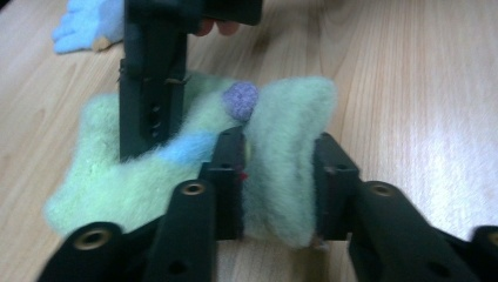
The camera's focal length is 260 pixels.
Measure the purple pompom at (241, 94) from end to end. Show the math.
Real span: about 1.6 cm
Edges: (231, 115), (248, 82)
Span in pixels = sqrt((248 - 231)^2 + (115 - 82)^2) = 37 px
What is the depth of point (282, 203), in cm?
7.9
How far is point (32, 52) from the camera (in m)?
0.27
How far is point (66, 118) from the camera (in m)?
0.19
